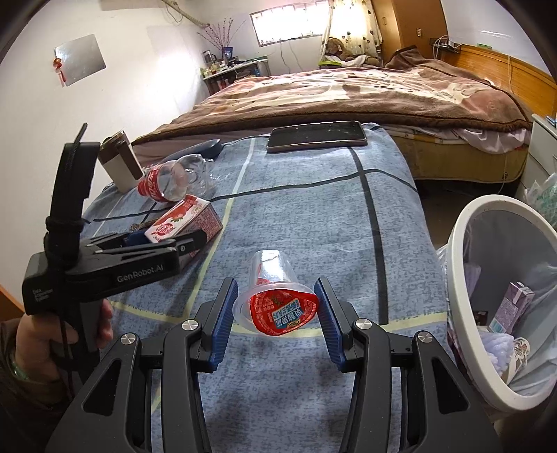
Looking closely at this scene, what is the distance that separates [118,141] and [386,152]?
489mm

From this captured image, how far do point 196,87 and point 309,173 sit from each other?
2446mm

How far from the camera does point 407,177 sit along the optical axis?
8.58 inches

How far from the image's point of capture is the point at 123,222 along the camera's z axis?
31.3 centimetres

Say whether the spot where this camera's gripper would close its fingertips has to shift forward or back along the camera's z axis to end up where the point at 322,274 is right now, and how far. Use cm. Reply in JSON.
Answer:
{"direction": "forward", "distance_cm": 3.0}

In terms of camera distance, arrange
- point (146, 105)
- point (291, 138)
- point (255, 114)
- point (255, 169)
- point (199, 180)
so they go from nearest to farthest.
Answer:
point (199, 180) → point (255, 169) → point (291, 138) → point (255, 114) → point (146, 105)

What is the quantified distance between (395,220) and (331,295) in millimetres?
112

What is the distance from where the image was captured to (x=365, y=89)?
28.46 inches

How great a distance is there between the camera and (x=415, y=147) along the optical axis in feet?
1.740

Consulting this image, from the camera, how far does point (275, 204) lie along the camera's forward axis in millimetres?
229

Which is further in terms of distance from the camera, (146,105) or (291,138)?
(146,105)

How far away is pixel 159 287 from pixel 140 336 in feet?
0.185

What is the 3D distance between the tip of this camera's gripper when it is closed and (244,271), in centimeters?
5.8

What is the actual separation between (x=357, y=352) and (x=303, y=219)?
0.148 m

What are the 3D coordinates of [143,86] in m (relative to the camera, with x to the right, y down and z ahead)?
(-1.093, -1.224, 1.257)

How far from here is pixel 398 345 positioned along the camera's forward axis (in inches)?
2.58

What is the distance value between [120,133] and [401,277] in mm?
527

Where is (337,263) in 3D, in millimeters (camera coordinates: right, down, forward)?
(50, 25, 162)

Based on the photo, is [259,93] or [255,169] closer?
[255,169]

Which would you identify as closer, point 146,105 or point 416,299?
point 416,299

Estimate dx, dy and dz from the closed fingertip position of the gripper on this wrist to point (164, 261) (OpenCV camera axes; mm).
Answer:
(-75, -16, 2)

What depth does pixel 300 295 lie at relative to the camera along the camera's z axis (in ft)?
0.339

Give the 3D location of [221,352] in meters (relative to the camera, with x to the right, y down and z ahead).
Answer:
(-0.021, 0.049, 0.076)

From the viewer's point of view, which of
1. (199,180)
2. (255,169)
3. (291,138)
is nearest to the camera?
(199,180)

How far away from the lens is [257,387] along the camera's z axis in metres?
0.110

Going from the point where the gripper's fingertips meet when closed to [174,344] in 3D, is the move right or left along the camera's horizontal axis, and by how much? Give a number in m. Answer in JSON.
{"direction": "left", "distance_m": 0.037}

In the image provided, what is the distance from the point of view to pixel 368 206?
0.613 feet
